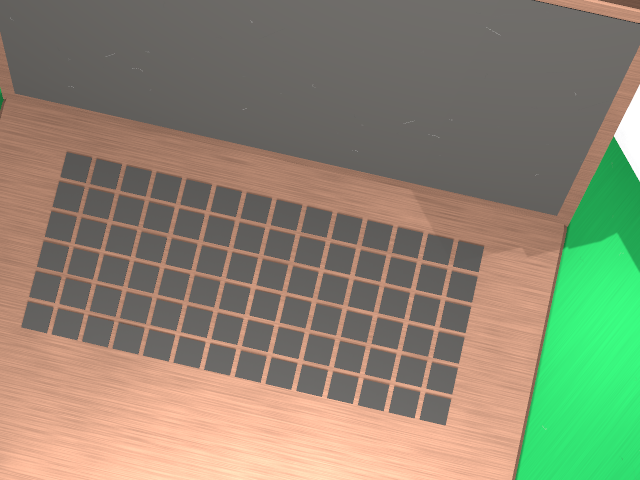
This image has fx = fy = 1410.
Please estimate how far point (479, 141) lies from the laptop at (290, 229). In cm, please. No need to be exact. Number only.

13

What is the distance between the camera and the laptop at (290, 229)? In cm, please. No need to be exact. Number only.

86

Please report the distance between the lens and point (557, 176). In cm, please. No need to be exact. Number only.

82

